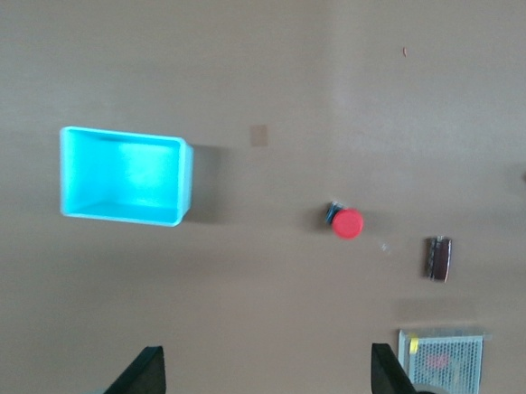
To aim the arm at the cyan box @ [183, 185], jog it thirteen centimetres left and eight centimetres up.
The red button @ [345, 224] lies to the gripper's right.
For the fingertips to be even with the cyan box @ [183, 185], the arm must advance twenty-nine centimetres.
